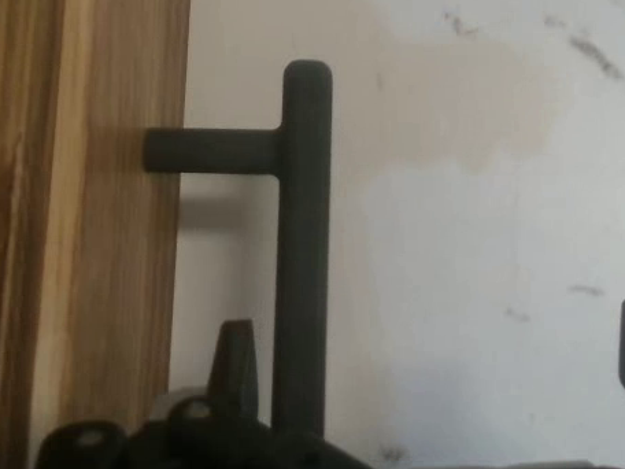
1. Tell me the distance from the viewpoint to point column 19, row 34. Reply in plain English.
Measured from the camera, point column 19, row 34 is 17.6 cm away.
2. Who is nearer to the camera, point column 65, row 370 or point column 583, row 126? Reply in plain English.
In the comparison between point column 65, row 370 and point column 583, row 126, the closer to the camera is point column 65, row 370.
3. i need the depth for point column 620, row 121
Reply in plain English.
The z-distance from the camera to point column 620, row 121 is 30.1 cm.
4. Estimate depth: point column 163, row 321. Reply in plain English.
The depth of point column 163, row 321 is 28.3 cm.
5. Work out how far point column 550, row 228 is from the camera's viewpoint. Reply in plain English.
The camera is separated from point column 550, row 228 by 29.8 cm.
